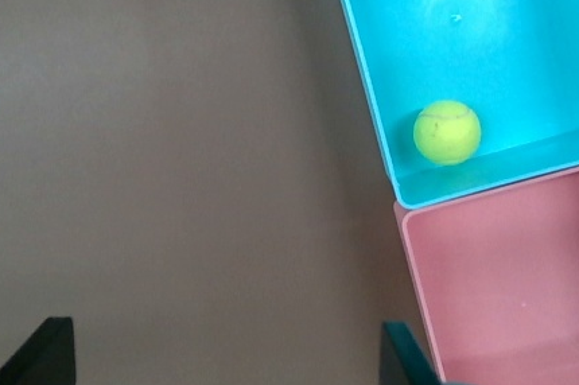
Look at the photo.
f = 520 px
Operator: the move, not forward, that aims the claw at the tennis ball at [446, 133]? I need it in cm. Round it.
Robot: right by 19, up by 3
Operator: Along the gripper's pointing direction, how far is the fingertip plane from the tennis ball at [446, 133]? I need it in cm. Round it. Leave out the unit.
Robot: 35
